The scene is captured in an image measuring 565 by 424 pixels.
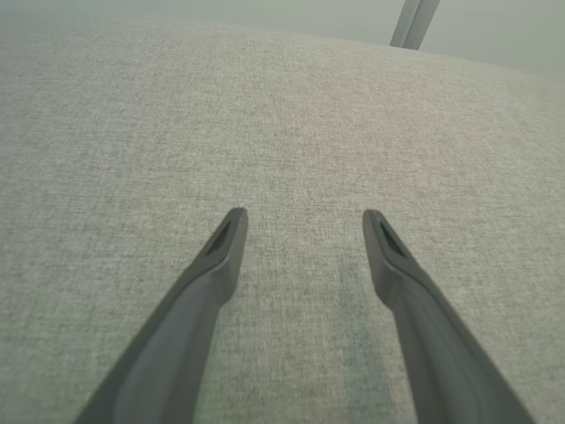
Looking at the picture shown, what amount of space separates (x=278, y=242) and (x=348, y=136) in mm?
86

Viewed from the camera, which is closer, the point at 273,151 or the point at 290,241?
the point at 290,241

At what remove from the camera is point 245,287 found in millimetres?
107

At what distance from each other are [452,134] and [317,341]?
162mm

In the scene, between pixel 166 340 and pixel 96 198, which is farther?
pixel 96 198

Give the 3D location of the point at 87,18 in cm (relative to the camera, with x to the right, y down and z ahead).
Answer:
(-17.2, -17.1, 24.5)

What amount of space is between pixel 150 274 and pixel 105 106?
0.110 meters

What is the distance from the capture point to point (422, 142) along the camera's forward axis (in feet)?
0.568

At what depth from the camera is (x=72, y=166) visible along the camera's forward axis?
131 mm

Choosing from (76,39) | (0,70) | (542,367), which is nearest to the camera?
(542,367)

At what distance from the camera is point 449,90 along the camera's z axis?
0.228m

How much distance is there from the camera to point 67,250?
107mm

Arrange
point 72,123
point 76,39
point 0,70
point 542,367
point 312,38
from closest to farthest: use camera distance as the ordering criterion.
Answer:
point 542,367 → point 72,123 → point 0,70 → point 76,39 → point 312,38

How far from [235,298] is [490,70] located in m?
0.357

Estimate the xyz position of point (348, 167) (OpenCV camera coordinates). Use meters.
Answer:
(0.035, -0.024, 0.151)

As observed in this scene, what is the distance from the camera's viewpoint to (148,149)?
14.2 cm

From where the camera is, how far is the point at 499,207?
14.6 centimetres

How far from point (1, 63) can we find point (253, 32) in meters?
0.193

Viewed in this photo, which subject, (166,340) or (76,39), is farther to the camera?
(76,39)

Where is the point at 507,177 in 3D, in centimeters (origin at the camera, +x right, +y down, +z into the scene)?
(13.3, -2.0, 16.2)

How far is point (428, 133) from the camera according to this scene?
7.08 inches

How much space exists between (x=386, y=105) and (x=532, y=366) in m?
0.165

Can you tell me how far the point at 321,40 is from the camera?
10.86 inches
